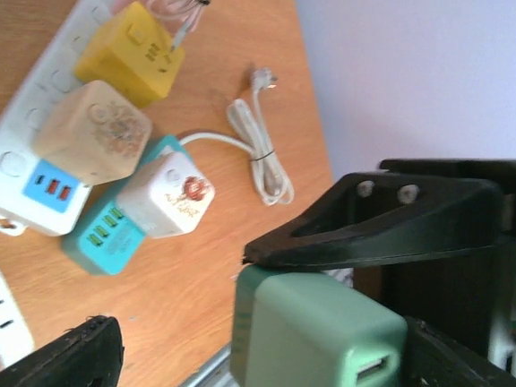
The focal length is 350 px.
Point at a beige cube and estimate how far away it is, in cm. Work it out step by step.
Location: (91, 130)
Opposite edges: (54, 108), (138, 159)
Span in pixels = √((138 − 54)² + (159 − 108)²) = 98 px
Physical span ≈ 7.2 cm
Depth = focal length × physical span / span in pixels = 350 × 7.2 / 98 = 25.7 cm
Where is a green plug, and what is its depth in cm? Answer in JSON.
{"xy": [315, 354], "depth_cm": 7.7}
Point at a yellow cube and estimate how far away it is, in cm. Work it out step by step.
Location: (133, 49)
Opposite edges: (95, 32), (173, 82)
Span in pixels = √((173 − 95)² + (82 − 32)²) = 93 px
Physical span ≈ 7.7 cm
Depth = focal length × physical span / span in pixels = 350 × 7.7 / 93 = 29.0 cm
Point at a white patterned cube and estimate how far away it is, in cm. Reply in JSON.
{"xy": [168, 198], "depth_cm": 29.0}
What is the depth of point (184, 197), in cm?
30.2
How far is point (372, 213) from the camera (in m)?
0.139
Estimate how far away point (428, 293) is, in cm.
14.1
